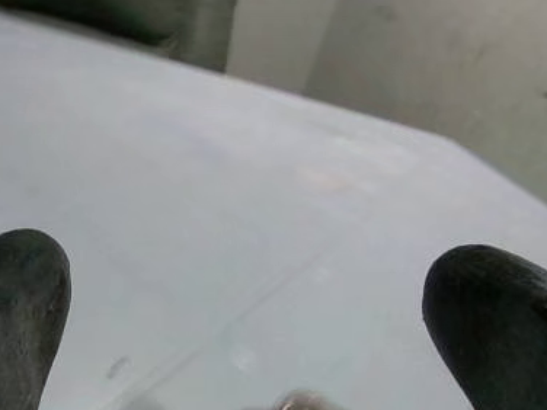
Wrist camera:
What's the distance to the spot at 150,384 from the camera position? Use a full sentence.
Looking through the camera, the spot at 150,384 is about 0.197 metres away.
Could you work out the distance between the spot at 150,384 and the spot at 259,288? Use a full sentence.
The distance of the spot at 150,384 from the spot at 259,288 is about 0.102 metres.
What's the z-distance of the spot at 104,244 from the camera? Use a full sentence.
As far as I can tell, the spot at 104,244 is 0.275 metres from the camera.
